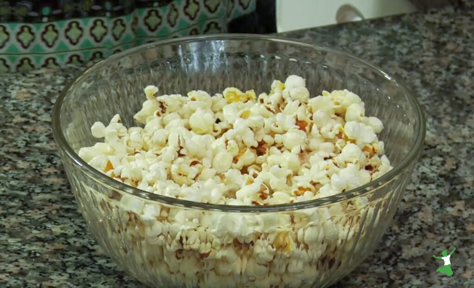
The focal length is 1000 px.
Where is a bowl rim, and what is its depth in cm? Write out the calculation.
Position in the image: (222, 207)
Edge pixels: (52, 125), (424, 136)
Span in pixels = √((424 − 52)² + (136 − 125)²) = 372 px
Real span ≈ 24.2 cm
Distance from the camera = focal length × real span ÷ span in pixels = 1000 × 24.2 ÷ 372 = 65.1 cm
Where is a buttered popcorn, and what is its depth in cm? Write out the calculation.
Position in the image: (245, 146)
Edge pixels: (79, 151), (382, 143)
Span in pixels = √((382 − 79)² + (151 − 143)²) = 303 px
Real span ≈ 21.6 cm
Distance from the camera = focal length × real span ÷ span in pixels = 1000 × 21.6 ÷ 303 = 71.3 cm
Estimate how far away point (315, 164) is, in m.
0.69
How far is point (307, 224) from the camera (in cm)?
61.9
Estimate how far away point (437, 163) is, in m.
0.85
